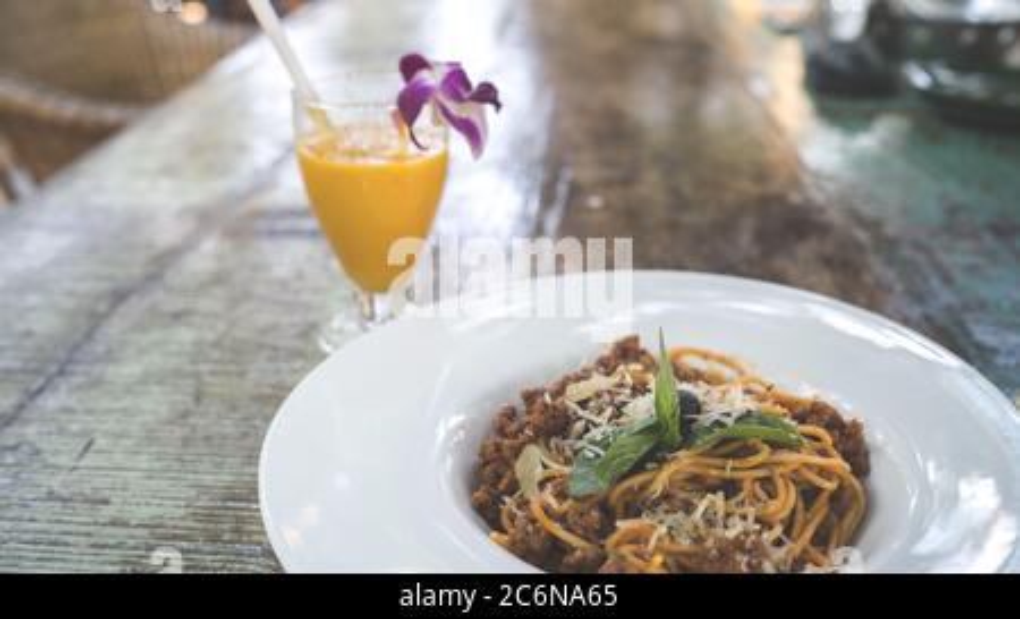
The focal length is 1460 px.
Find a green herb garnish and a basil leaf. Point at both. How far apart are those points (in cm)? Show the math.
Green herb garnish: at (631, 438), depth ≈ 59.1 cm
Basil leaf: at (667, 400), depth ≈ 59.0 cm
Difference across the image ≈ 2.1 cm
Depth difference = 59.1 - 59.0 = 0.1 cm
Straight-line distance = √(difference across the image² + depth difference²) = √(2.1² + 0.1²) = 2.1 cm
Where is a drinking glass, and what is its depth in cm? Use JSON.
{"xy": [368, 187], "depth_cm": 77.2}
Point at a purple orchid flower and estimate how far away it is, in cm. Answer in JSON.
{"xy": [445, 98], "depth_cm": 71.3}
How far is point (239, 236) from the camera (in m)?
0.942
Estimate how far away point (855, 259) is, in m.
0.882
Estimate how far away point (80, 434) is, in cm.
70.6
